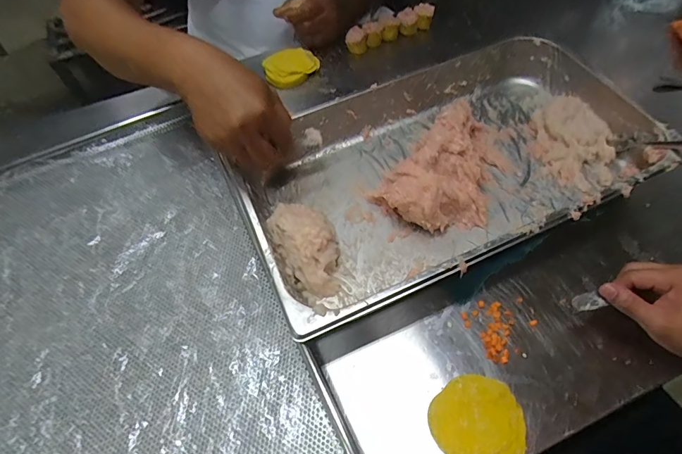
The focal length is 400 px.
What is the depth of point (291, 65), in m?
0.67
